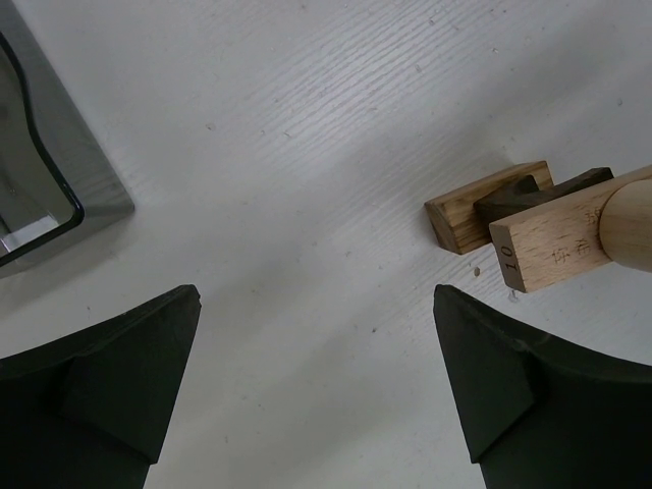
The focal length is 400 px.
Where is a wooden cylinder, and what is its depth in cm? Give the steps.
Location: (626, 221)
Edges: (625, 185), (625, 266)
Apparent span = 266 - 185 = 81 px
Actual span ~ 2.6 cm
Depth = focal length * actual span / apparent span = 400 * 2.6 / 81 = 12.8 cm
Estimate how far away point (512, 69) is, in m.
0.223
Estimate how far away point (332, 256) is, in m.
0.228
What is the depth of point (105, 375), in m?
0.090
